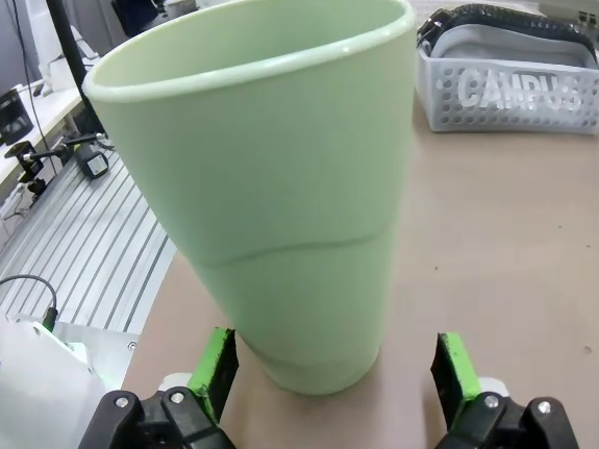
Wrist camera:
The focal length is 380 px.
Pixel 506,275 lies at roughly 0.203m from the camera.
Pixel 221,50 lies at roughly 0.124m from the camera.
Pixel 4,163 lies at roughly 0.576m from the camera.
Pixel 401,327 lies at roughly 0.193m from the camera.
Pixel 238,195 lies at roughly 0.076m from the camera.
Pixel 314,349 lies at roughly 0.130m from the camera.
